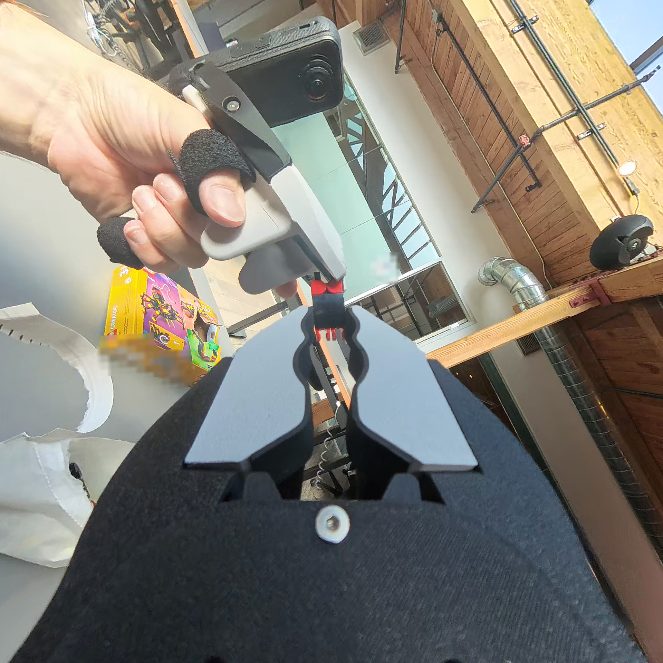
Which is closer to where the photo was taken from, the white paper bag near [43, 484] or the point at [150, 453]?
Answer:
the point at [150, 453]
Camera distance of the colourful lego box near [157, 323]? (Unit: millimeters)
Answer:
around 361 mm
What's the distance to the point at [601, 406] from the camera position? (Unit: millimeters)
Answer:
around 2583 mm
How far into the scene is the point at [491, 23], counting from the camera? (Unit: millimeters)
Answer:
around 2598 mm
Give the 3D distance separating the colourful lego box near [157, 323] and the white paper bag near [43, 484]. (Unit: millimeters)
Answer:
around 228 mm
As seen in the photo, which lies farther from the camera: the point at [241, 387] or the point at [544, 388]?
Answer:
the point at [544, 388]
What's the camera depth reading for the point at [204, 317]? (Unit: millimeters)
Answer:
around 452 mm
depth from camera for the point at [473, 140]
(Unit: millimeters)
Answer:
around 3799 mm
